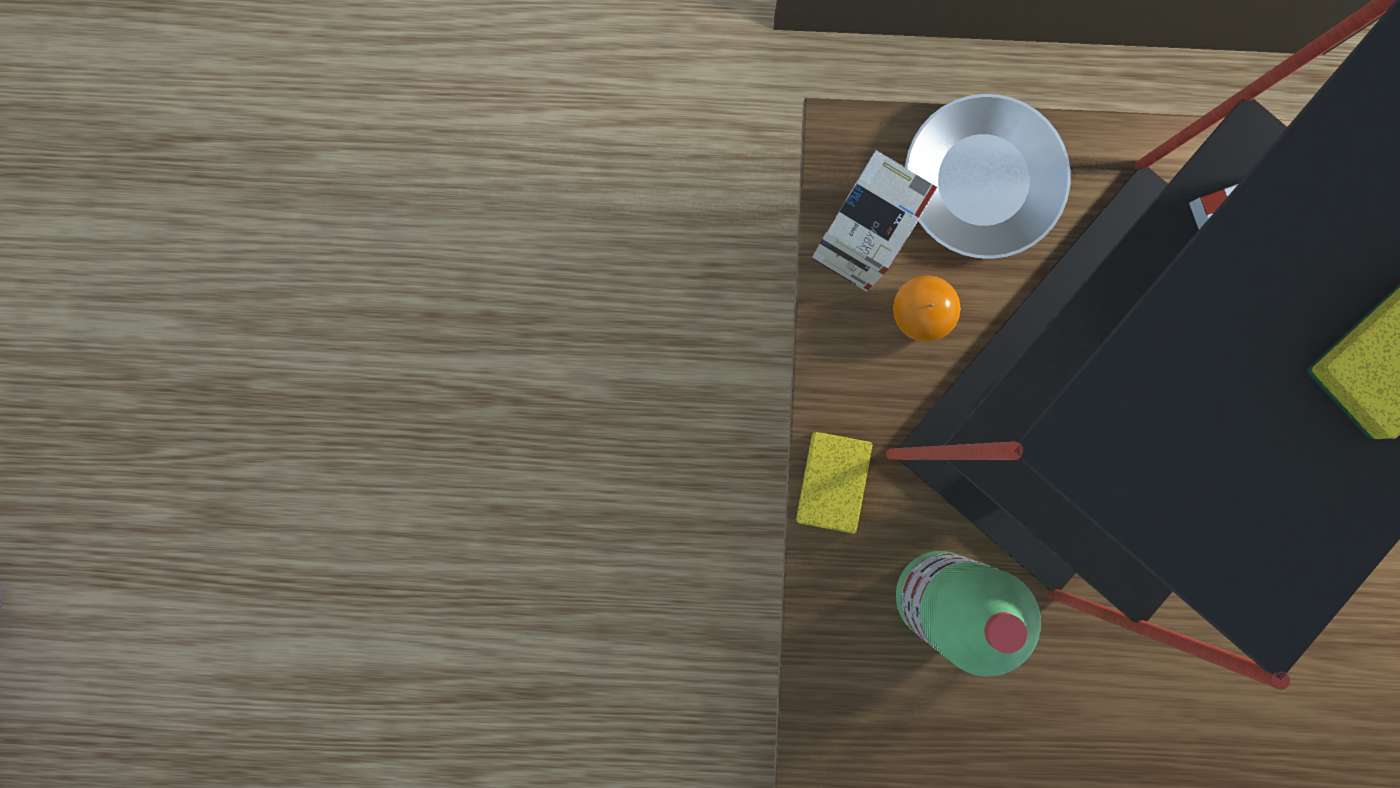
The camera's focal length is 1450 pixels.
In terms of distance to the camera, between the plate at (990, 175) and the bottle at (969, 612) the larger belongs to the plate.
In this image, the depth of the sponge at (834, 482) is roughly 4.6 ft.
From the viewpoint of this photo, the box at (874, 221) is 4.2 ft away.
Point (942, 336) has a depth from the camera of 4.6 ft.
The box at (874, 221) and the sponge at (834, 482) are 0.9 ft apart.
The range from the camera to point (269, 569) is 6.8 ft.
